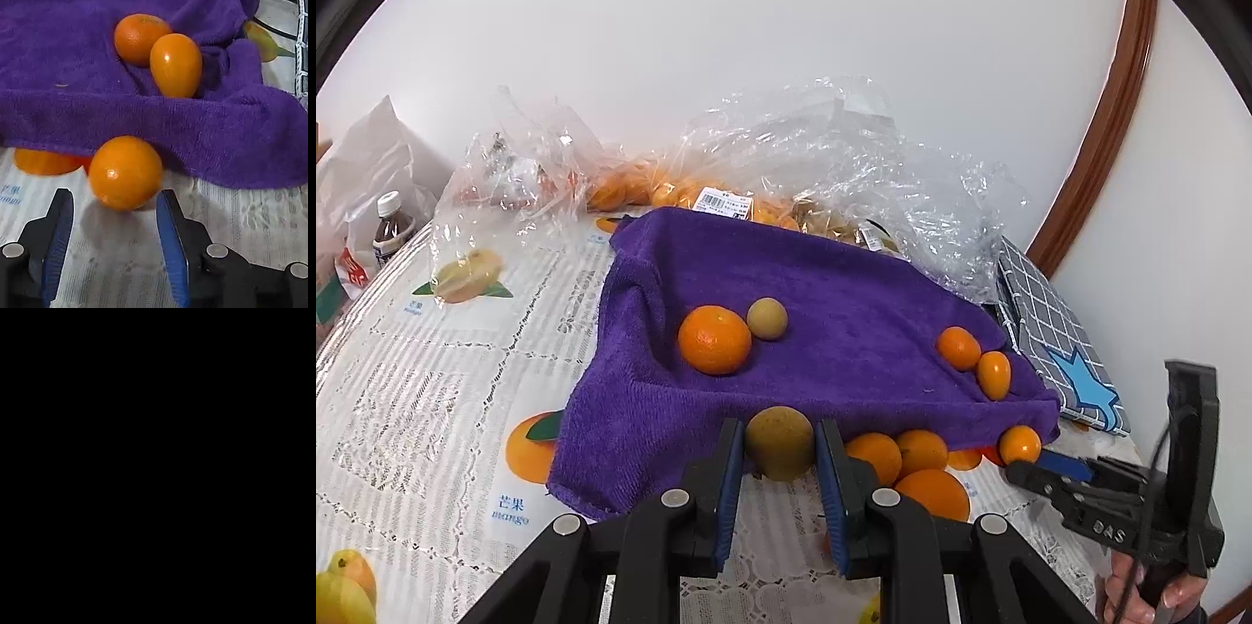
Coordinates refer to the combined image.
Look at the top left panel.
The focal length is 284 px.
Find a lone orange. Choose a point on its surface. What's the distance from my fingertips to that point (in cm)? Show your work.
Where the fingertips would meet: at (117, 202), depth ≈ 12.9 cm
Lone orange: at (125, 172), depth ≈ 11.6 cm
Forward = object depth − fingertip depth = 11.6 − 12.9 = -1.3 cm
Right of the fingertips ≈ 0.3 cm
Down from the fingertips ≈ -1.7 cm
Straight-line distance = √(forward² + right² + down²) = √((-1.3)² + 0.3² + (-1.7)²) = 2.2 cm
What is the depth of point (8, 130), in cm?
15.7
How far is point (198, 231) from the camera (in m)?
0.086
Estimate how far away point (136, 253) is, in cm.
11.8
